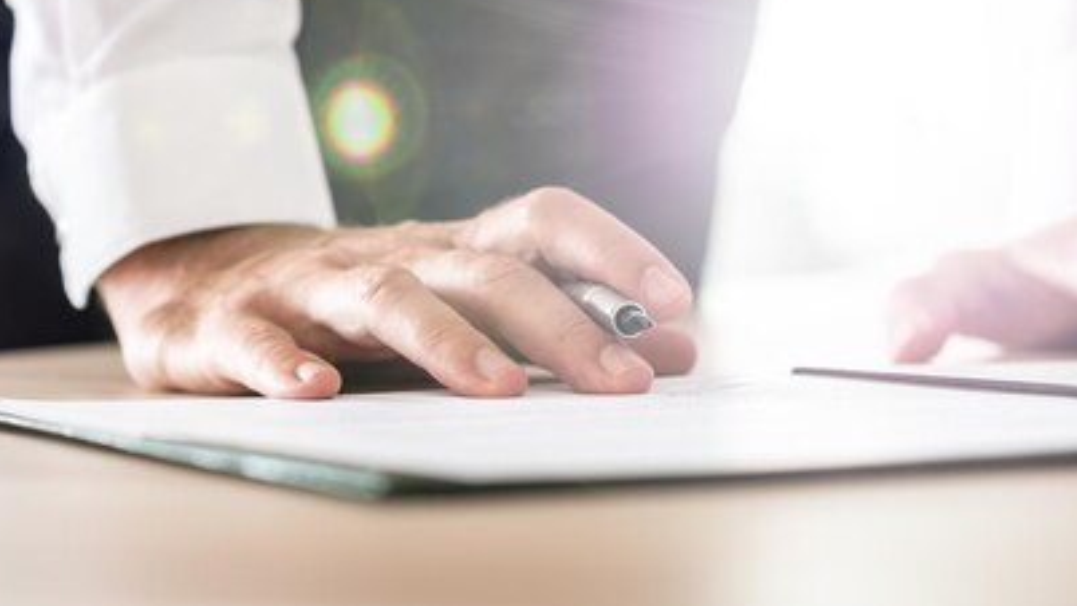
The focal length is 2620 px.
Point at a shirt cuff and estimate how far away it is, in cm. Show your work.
Position in the image: (178, 159)
Opposite edges: (41, 199), (312, 119)
Apparent size = √((312 − 41)² + (199 − 119)²) = 283 px
Real size ≈ 10.3 cm
Distance from the camera = focal length × real size / apparent size = 2620 × 10.3 / 283 = 95.4 cm
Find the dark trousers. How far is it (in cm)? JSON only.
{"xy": [397, 17], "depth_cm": 123.7}
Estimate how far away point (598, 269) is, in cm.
80.4
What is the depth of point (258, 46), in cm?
98.0
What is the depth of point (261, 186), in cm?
94.0
